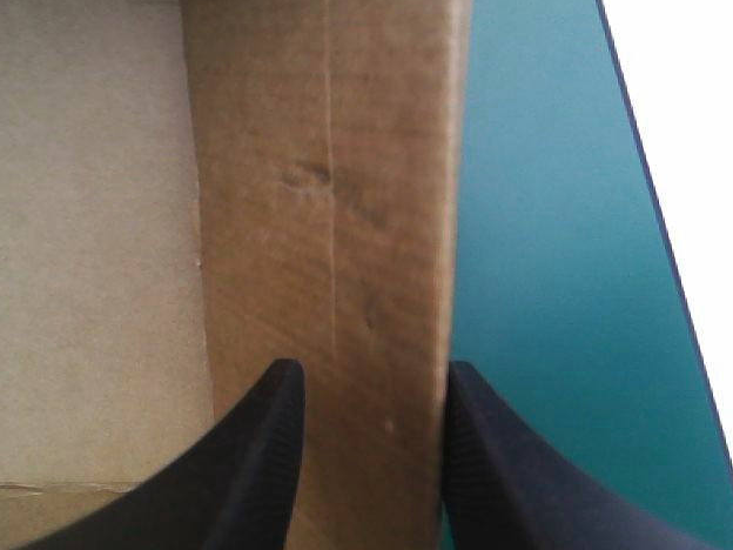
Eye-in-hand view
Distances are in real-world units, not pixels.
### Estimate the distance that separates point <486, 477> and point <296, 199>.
Approximately 7.4 centimeters.

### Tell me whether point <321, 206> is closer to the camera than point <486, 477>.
No.

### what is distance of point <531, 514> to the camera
Approximately 7.0 centimeters.

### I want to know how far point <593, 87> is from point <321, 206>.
Approximately 12.1 centimeters.

